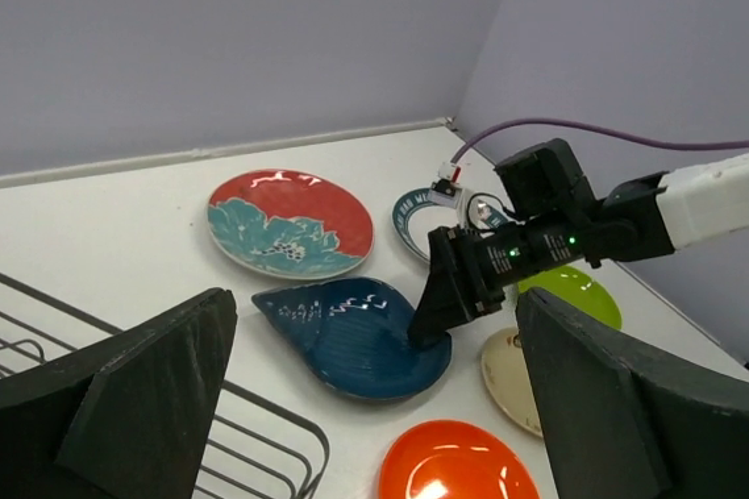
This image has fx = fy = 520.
To reach the orange plate at (454, 487), does the dish rack at (265, 461) need to go left or right, judging by the image?
=> right
For the orange plate at (454, 487) to reach the blue plate at (346, 324), which vertical direction in the image does it need to move?
=> up
Hey, quick question: would the blue plate at (346, 324) be too wide for the gripper if the fingers open to 8 cm? Reply YES or NO.
=> YES
